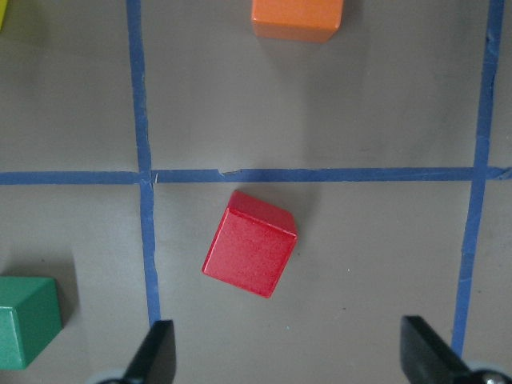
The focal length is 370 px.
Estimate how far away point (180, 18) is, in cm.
25.2
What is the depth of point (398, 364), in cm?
30.7
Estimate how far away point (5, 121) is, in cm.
27.1
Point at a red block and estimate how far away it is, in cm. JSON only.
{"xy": [254, 239], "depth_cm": 23.5}
